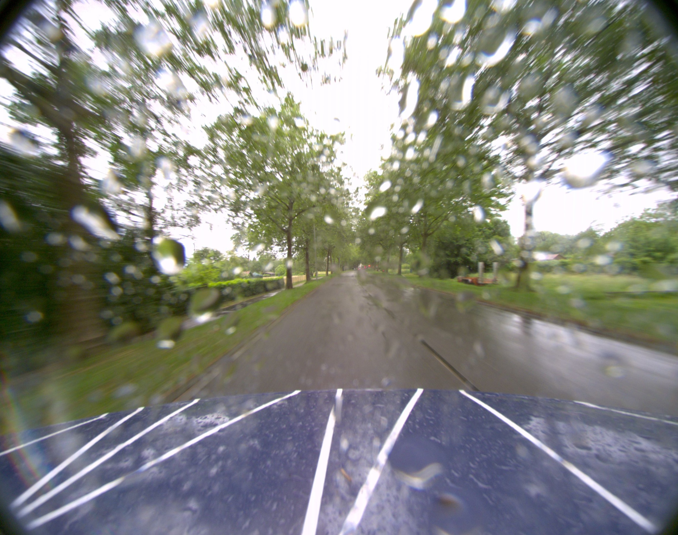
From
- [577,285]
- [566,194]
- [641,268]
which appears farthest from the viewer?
[641,268]

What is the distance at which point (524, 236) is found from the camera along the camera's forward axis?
1150cm

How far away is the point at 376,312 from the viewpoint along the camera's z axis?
28.8ft

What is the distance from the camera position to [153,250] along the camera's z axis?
13145 mm

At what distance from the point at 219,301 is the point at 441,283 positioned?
60.1 feet

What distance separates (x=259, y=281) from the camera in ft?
97.3

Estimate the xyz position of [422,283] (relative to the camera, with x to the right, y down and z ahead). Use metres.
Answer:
(6.31, 1.01, 18.36)

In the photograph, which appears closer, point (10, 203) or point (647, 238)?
point (10, 203)

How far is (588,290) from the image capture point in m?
15.0

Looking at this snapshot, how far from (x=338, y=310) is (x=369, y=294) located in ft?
17.9

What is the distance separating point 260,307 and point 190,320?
7.56 m

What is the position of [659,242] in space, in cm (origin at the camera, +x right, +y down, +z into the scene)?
(3826, -336, 2851)

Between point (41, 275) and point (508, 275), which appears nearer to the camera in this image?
point (41, 275)

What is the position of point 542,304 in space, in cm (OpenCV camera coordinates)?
(666, 113, 784)

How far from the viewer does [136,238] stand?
11314 mm

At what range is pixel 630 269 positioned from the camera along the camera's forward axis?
22.1 metres

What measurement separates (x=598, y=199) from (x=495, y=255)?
24.7m

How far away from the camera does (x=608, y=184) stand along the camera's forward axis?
12.0 m

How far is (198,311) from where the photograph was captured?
58.4 ft

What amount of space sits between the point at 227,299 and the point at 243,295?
125 inches

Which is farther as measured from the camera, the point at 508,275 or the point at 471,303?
the point at 508,275

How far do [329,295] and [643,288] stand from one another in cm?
1905

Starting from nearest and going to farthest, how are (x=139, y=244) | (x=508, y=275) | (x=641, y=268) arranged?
(x=139, y=244), (x=641, y=268), (x=508, y=275)
